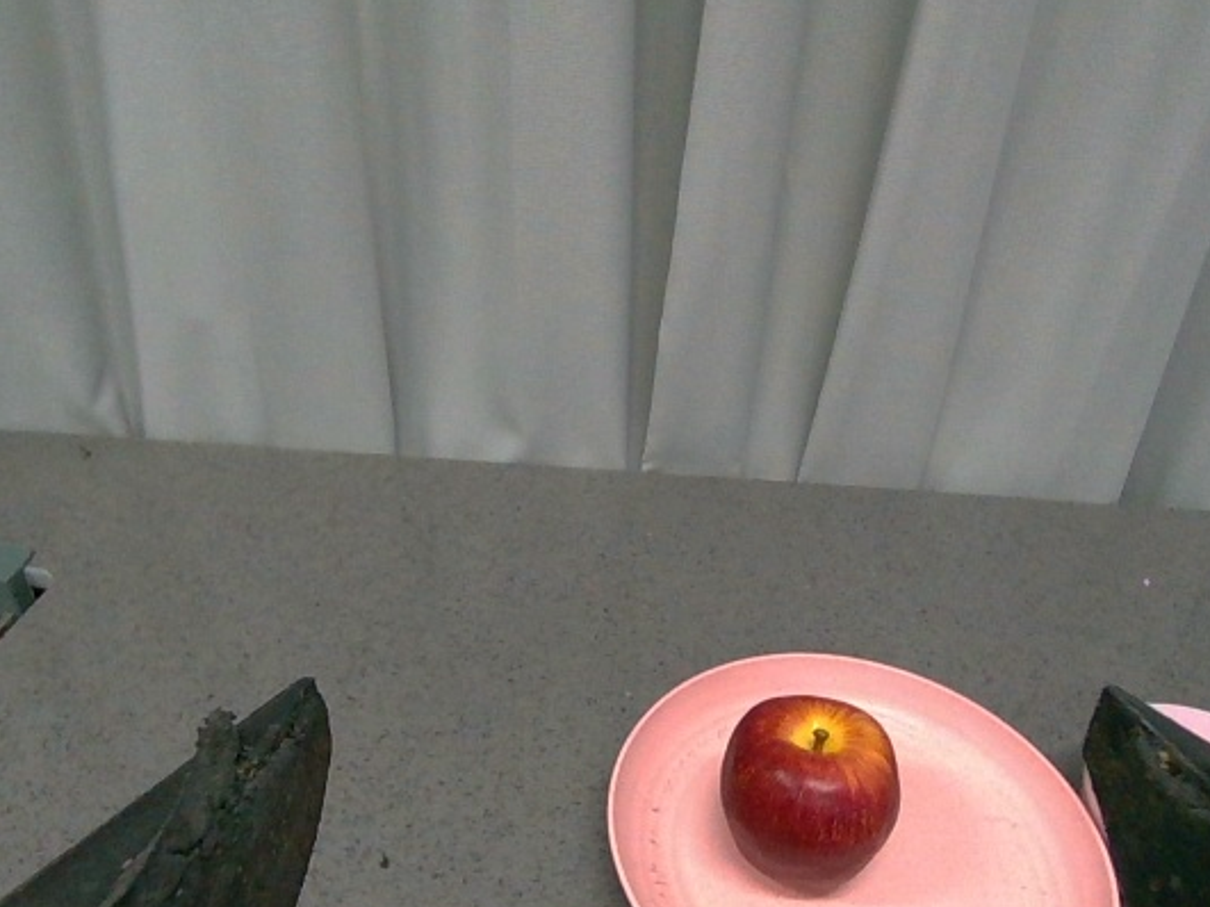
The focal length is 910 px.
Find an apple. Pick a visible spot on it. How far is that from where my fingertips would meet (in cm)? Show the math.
Where the fingertips would meet: pixel (708, 713), depth ≈ 10.2 cm
Apple: pixel (807, 782), depth ≈ 37.4 cm
Ahead = object depth - fingertip depth = 37.4 - 10.2 = 27.2 cm
Right of the fingertips ≈ 6.9 cm
Down from the fingertips ≈ 7.8 cm
Distance = sqrt(ahead^2 + right^2 + down^2) = sqrt(27.2^2 + 6.9^2 + 7.8^2) = 29.1 cm
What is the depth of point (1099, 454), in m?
0.726
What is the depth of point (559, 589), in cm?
59.7
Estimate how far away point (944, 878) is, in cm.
41.7
